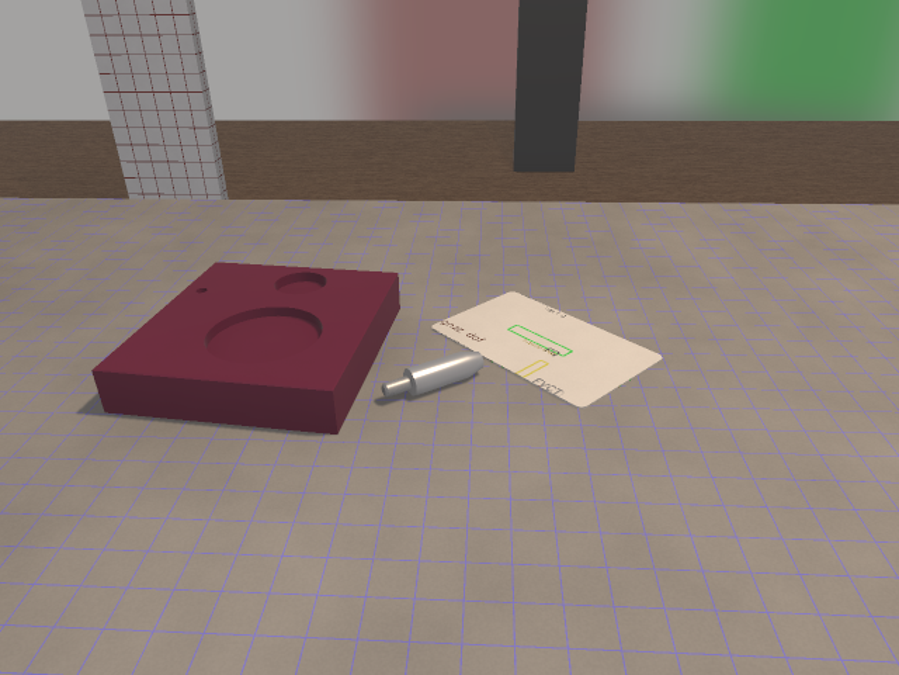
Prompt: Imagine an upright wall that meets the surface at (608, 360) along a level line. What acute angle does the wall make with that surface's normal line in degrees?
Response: 0°

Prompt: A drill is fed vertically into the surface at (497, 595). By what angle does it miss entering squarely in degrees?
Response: 0°

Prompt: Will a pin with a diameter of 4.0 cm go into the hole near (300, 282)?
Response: No

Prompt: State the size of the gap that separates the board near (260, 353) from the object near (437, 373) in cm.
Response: 1.0 cm

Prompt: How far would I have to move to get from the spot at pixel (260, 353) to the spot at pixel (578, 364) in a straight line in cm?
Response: 12.5 cm

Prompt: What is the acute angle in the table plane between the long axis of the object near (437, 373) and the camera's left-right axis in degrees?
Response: 31°

